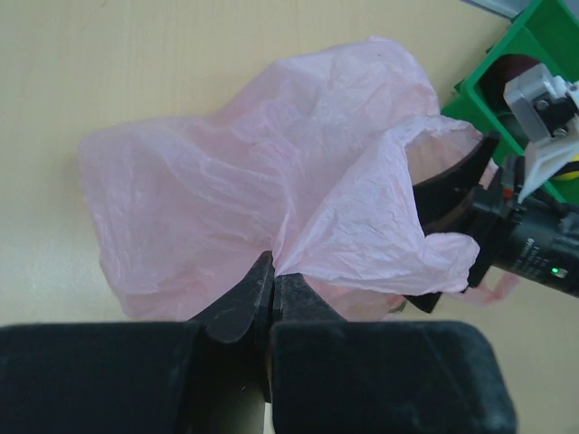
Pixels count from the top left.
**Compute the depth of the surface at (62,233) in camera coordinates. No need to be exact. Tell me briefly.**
Roughly 11 inches from the viewpoint.

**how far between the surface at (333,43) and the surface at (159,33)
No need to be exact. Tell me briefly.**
About 8 inches apart.

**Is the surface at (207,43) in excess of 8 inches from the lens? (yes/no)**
Yes.

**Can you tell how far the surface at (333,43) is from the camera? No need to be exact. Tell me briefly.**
Roughly 18 inches from the viewpoint.

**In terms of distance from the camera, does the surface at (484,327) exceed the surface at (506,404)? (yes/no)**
Yes.

